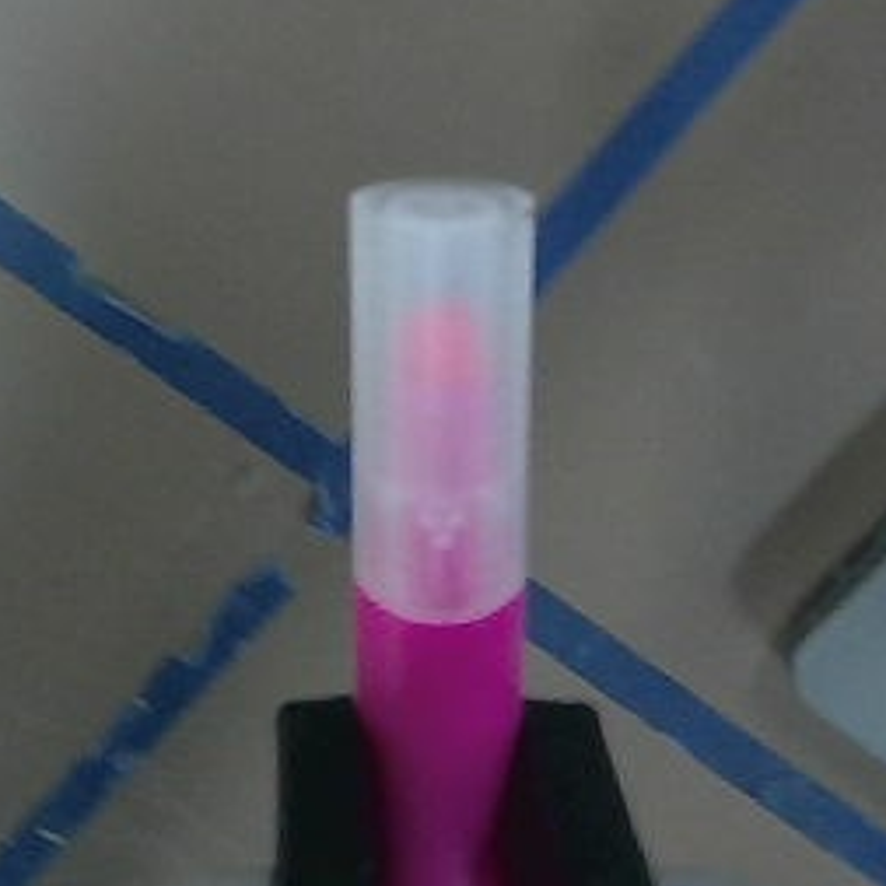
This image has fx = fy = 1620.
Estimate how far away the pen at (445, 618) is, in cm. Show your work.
Actual size ~ 1.5 cm
Edges: (358, 618), (523, 618)
Size in pixels = 523 - 358 = 165 px
Depth = focal length * actual size / size in pixels = 1620 * 1.5 / 165 = 14.7 cm
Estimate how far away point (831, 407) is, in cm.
29.0
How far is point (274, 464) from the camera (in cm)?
29.2
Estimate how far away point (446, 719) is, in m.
0.145
